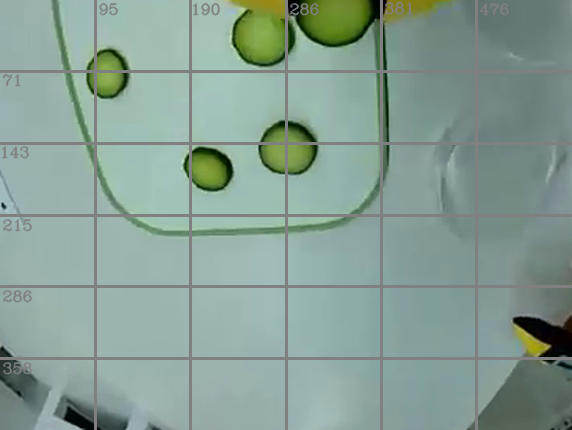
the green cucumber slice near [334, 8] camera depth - 0.10 metres
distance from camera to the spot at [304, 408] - 0.44 metres
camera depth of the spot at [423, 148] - 0.19 metres
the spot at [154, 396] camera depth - 0.50 metres
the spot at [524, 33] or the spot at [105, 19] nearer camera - the spot at [524, 33]
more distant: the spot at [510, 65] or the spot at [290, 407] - the spot at [290, 407]
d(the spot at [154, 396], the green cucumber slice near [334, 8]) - 0.63 metres
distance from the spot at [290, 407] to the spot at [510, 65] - 0.50 metres
